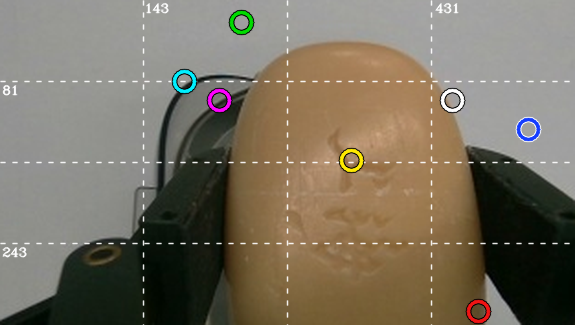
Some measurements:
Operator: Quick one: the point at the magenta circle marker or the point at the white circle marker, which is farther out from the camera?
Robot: The point at the white circle marker is deeper.
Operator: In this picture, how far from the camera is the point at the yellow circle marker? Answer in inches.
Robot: Close to 3.2 inches.
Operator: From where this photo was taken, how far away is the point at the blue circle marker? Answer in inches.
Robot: I'd estimate 8.3 inches.
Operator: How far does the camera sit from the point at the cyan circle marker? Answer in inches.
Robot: Roughly 8.5 inches.
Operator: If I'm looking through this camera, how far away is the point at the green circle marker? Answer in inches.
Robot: 9.3 inches from the camera.
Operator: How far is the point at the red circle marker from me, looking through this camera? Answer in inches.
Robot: Depth: 3.1 inches.
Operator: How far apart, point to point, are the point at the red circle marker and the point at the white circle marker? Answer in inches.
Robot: Close to 6.4 inches.
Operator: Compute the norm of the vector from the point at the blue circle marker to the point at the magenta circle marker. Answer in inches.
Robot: It comes to 6.6 inches.
